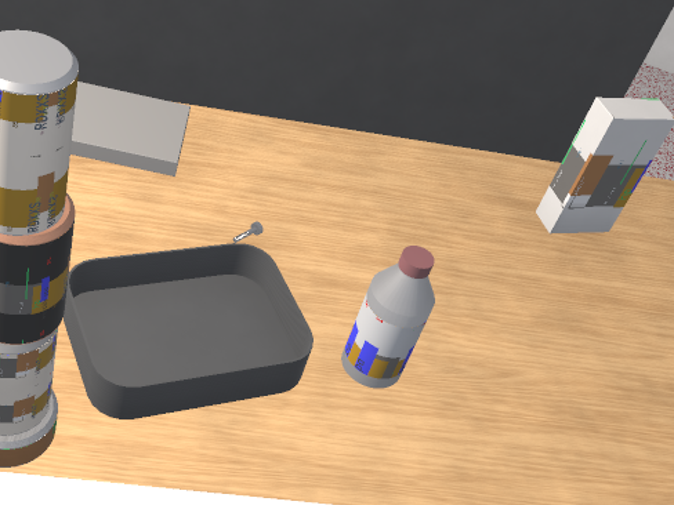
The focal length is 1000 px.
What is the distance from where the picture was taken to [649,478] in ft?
3.267

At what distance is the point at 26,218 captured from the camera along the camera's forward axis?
0.638m

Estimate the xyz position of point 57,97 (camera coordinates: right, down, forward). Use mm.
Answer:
(-167, -93, 586)

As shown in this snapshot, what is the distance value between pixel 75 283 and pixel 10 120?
386 mm

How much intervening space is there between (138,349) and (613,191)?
24.14 inches

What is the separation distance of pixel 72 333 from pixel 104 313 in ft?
0.170

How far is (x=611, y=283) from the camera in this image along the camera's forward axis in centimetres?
120.5

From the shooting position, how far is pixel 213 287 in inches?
40.24

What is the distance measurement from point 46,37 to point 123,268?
1.280ft

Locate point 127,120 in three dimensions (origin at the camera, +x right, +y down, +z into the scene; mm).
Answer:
(-245, -155, 1159)

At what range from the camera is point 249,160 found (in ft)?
3.932

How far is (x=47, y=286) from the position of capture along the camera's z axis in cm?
69.1

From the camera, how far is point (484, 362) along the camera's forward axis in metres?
1.052

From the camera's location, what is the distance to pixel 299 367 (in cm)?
93.3

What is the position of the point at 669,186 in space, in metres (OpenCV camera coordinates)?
(0.445, -0.088, 1.394)

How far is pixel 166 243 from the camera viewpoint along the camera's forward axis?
1.056m
